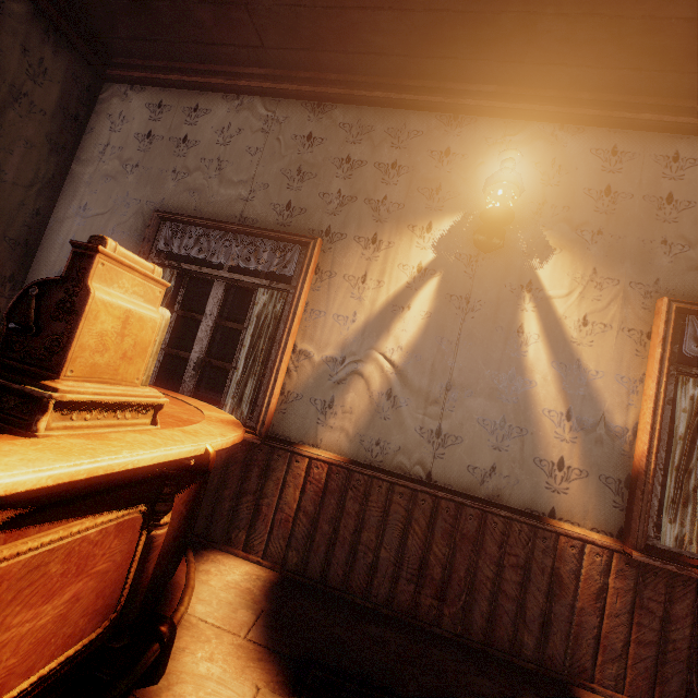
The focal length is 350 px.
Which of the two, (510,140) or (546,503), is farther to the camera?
(510,140)

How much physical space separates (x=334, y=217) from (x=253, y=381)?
1482mm

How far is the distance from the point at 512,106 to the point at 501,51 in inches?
14.4

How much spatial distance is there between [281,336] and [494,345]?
62.1 inches

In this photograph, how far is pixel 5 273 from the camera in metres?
3.12

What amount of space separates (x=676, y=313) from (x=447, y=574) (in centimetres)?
227

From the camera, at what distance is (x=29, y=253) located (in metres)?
3.27

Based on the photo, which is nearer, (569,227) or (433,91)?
(569,227)

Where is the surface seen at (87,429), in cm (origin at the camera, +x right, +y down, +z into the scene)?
(-83, 25, 111)

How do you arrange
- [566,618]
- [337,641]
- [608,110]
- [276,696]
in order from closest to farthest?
[276,696], [337,641], [566,618], [608,110]

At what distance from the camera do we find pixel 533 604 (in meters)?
2.16

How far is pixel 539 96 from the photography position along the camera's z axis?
2691 millimetres

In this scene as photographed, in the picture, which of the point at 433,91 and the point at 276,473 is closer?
the point at 276,473

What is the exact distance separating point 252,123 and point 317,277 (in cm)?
165

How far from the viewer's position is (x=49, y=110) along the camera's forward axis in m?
3.16

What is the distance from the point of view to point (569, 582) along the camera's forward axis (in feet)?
7.05

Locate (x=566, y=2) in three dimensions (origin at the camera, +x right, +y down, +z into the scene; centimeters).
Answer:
(133, -212, 214)

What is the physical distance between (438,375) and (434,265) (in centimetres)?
85

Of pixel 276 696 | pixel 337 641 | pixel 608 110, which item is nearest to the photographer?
pixel 276 696

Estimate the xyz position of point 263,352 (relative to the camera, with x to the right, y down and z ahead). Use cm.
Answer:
(-67, 3, 272)

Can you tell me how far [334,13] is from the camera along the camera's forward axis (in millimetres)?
2545

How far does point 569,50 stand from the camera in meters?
2.39

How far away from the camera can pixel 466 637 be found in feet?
7.17
